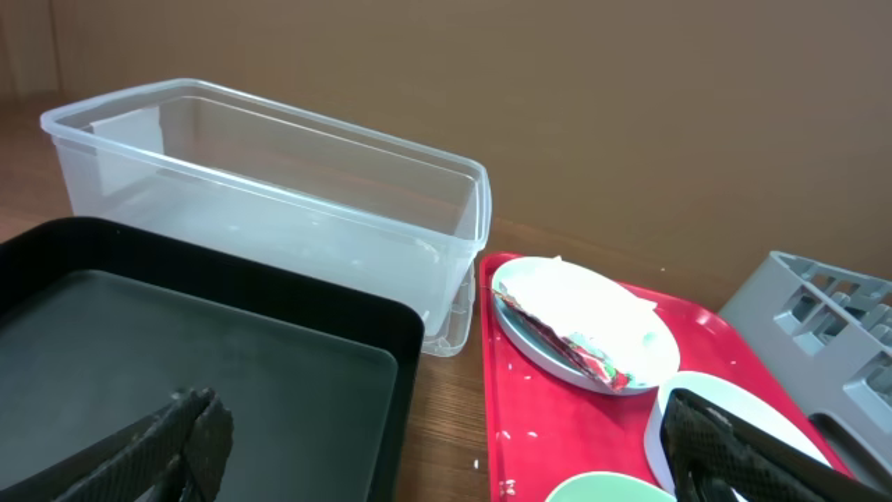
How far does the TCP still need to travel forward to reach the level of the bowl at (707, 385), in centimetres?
roughly 19.5 cm
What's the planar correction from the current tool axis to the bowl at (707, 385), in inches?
right by 7.9 in and down by 6.8 in
